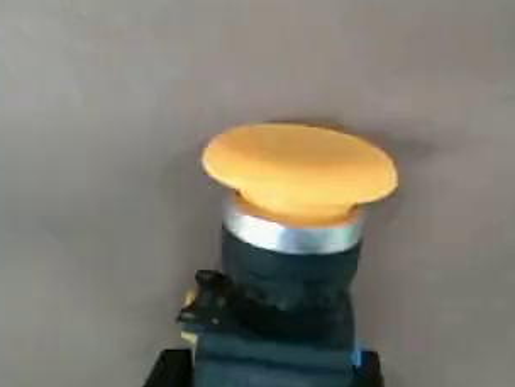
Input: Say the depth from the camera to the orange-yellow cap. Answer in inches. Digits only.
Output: 4.8
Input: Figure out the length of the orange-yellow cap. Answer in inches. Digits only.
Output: 1.4
